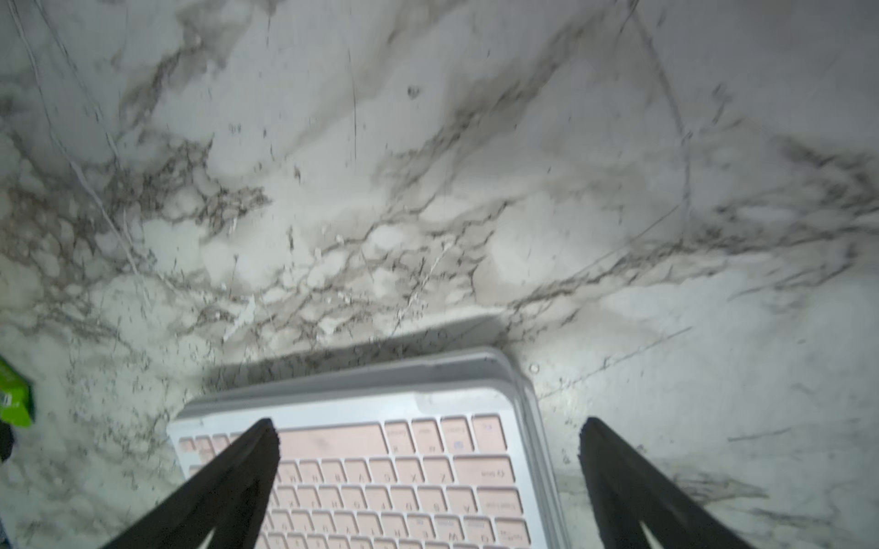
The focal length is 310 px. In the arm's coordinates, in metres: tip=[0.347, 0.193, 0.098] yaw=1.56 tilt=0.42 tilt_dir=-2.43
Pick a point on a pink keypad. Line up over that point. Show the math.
Pink keypad: pixel (381, 475)
Spot straight below the gripper: (474, 338)
Error right in the picture: about -0.048 m
Error up in the picture: about -0.075 m
Picture right, in the arm's axes = (cos(yaw), sin(yaw)) = (cos(1.56), sin(1.56)) = (0.011, 1.000)
Picture up, in the arm's axes = (-sin(yaw), cos(yaw)) = (-1.000, 0.011)
Move = error right * picture right + error up * picture up = -0.048 * (0.011, 1.000) + (-0.075) * (-1.000, 0.011) = (0.074, -0.049) m
New position = tip + move = (0.347, 0.193) + (0.074, -0.049) = (0.421, 0.144) m
Length of the move = sqrt(0.074^2 + (-0.049)^2) = 0.089 m
Lined up already (within 0.02 m)? 0.089 >= 0.02, so no
